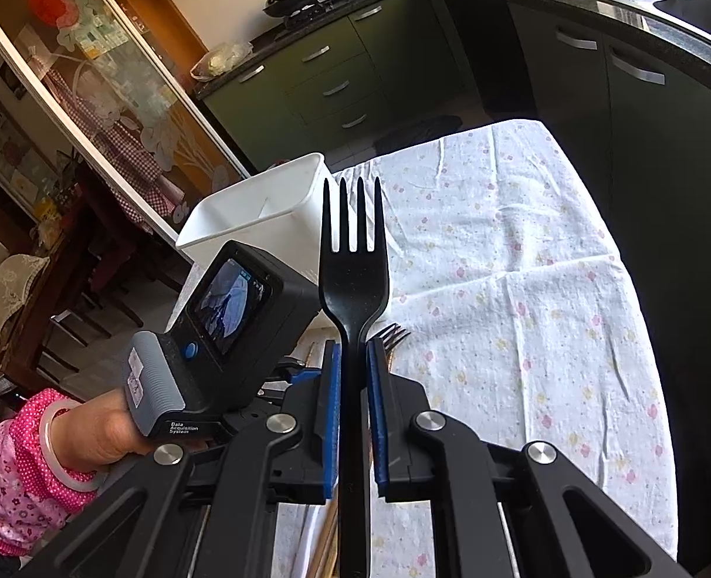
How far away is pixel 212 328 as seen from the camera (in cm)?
19.2

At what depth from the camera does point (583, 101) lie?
1.988ft

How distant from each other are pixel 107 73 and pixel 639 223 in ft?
5.993

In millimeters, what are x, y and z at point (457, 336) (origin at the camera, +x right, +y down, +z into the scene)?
(87, 41, 300)

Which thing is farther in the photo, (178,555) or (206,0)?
(206,0)

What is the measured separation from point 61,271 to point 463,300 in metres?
2.089

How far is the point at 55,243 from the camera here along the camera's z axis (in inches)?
64.36

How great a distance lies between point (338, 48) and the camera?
1494 mm

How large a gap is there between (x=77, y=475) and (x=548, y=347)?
363 millimetres

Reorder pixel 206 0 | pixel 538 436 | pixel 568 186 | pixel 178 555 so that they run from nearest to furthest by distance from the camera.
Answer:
pixel 178 555, pixel 538 436, pixel 568 186, pixel 206 0

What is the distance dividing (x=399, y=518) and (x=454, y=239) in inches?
10.54

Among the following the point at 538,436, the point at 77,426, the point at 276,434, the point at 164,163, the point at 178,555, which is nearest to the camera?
the point at 178,555

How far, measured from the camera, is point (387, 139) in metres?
1.915

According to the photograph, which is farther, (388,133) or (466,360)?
(388,133)

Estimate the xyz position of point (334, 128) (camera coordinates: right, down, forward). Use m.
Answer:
(-0.113, -0.885, 1.857)

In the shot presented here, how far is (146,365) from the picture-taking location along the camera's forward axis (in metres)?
0.177

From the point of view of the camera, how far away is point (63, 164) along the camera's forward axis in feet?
6.489

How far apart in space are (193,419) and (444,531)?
0.148 metres

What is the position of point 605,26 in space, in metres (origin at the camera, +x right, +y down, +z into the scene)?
(0.427, -0.430, 0.373)

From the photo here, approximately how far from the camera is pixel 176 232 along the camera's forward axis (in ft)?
4.068

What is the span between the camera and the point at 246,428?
78 millimetres

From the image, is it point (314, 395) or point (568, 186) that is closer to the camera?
point (314, 395)

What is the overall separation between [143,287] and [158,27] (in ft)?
5.742
